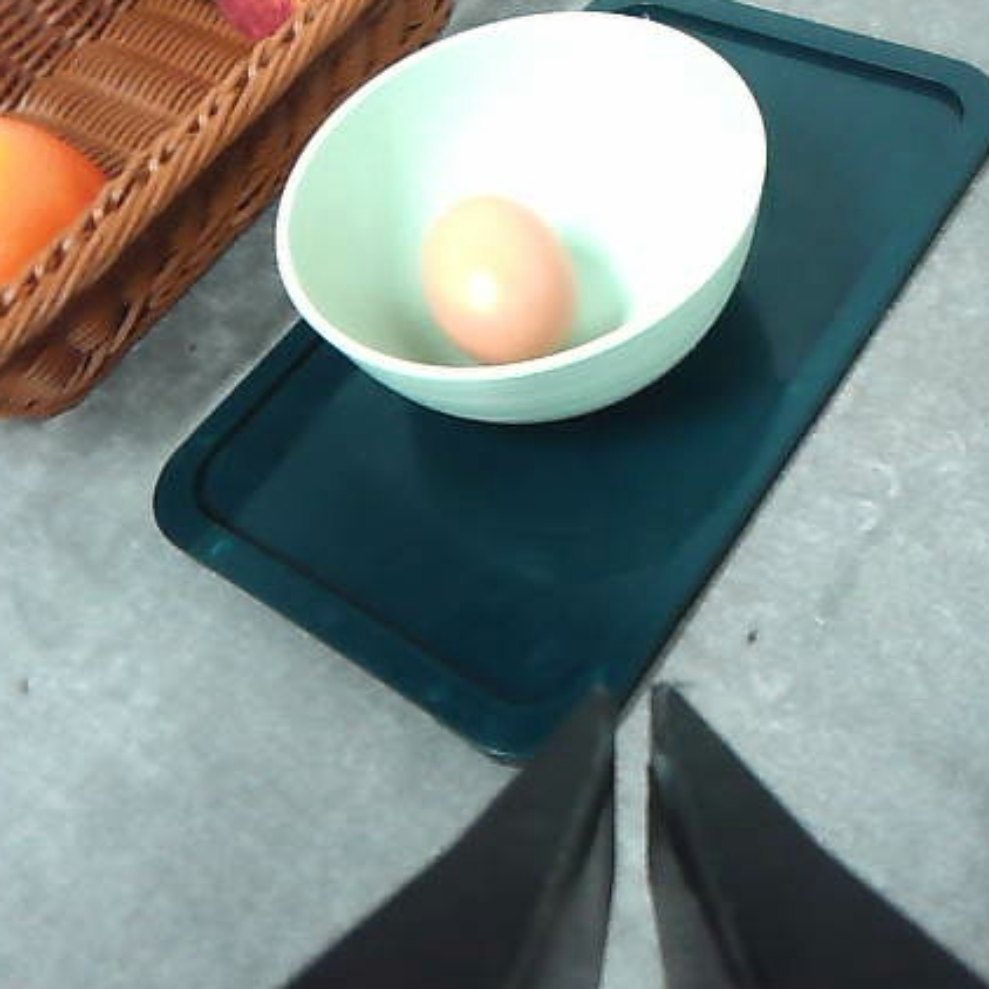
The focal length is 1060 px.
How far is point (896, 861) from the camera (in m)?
0.240
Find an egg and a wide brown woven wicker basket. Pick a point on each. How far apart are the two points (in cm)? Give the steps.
Egg: pixel (498, 270), depth ≈ 29.0 cm
Wide brown woven wicker basket: pixel (17, 12), depth ≈ 41.8 cm
Offset in the image plane ≈ 24.0 cm
Depth offset = 41.8 - 29.0 = 12.8 cm
Distance = √(offset in the image plane² + depth offset²) = √(24.0² + 12.8²) = 27.2 cm
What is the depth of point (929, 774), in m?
0.248
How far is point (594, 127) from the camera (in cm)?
32.4
